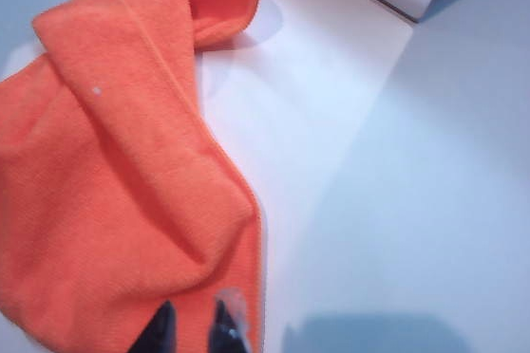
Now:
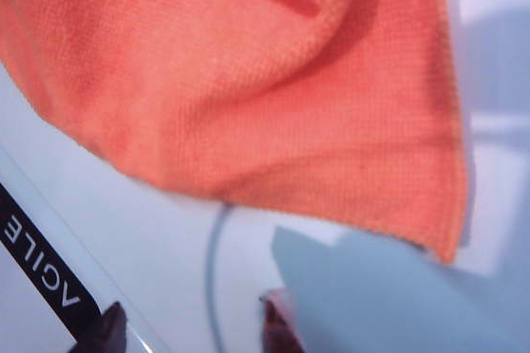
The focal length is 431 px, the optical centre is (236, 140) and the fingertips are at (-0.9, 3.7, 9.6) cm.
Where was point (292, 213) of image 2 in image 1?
out of view
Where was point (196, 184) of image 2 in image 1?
[96, 351]
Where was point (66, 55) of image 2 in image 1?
[27, 240]
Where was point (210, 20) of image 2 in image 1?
[136, 245]
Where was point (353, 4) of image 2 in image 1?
[219, 263]
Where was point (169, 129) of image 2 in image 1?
[92, 309]
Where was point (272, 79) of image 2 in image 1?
[168, 291]
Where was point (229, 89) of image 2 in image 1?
[142, 291]
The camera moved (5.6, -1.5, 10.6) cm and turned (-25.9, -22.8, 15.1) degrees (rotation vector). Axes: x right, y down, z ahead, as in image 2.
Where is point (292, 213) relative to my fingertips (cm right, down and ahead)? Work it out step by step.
Match in image 1: out of view, so can't triangulate
Depth: about 15.0 cm
Right of the camera = (x - centre x) * depth / focal length = (292 - 236) * 15.0 / 431 = 1.9 cm
Down from the camera = (y - centre y) * depth / focal length = (213 - 140) * 15.0 / 431 = 2.5 cm
From the fingertips = (right, down, depth) - fingertips = (1.9, 2.5, 15.0) - (-0.9, 3.7, 9.6) = (2.8, -1.2, 5.4) cm
Between the fingers? no
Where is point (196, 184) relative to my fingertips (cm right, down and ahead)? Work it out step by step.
Match in image 1: (96, 351)
Lens distortion: small
Corrected for the turn = (96, 351) rotated by (25.9, 22.8, -15.1) degrees = (306, 142)
Parallax in x = 306 - 196 = 110 px
Pixels from centre = 306 - 236 = 70 px
Depth = (focal length * move right - pixels from centre * move ahead) / parallax = (431 * 5.6 - 70 * 10.6) / 110 = (2413.6 - 742) / 110 = 1671.6 / 110 = 15.2 cm
Right of the camera = (x - centre x) * depth / focal length = (196 - 236) * 15.2 / 431 = -1.4 cm
Down from the camera = (y - centre y) * depth / focal length = (184 - 140) * 15.2 / 431 = 1.6 cm
From the fingertips = (right, down, depth) - fingertips = (-1.4, 1.6, 15.2) - (-0.9, 3.7, 9.6) = (-0.5, -2.1, 5.6) cm
Between the fingers? no
